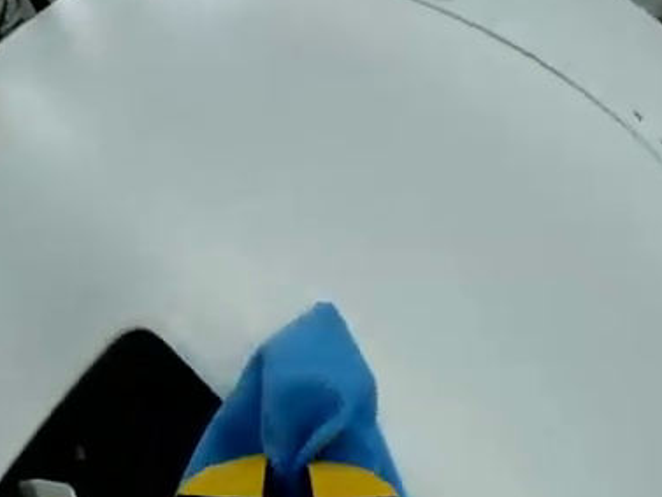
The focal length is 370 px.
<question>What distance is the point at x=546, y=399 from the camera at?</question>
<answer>around 13.4 cm</answer>
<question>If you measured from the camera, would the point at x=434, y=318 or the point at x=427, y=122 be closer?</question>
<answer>the point at x=434, y=318</answer>
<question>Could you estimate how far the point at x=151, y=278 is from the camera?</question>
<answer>around 15.4 cm</answer>
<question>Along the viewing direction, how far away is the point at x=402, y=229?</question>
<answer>around 16.7 cm</answer>
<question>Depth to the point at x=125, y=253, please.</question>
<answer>around 15.9 cm</answer>
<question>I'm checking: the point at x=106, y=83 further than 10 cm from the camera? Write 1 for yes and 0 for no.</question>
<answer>1</answer>
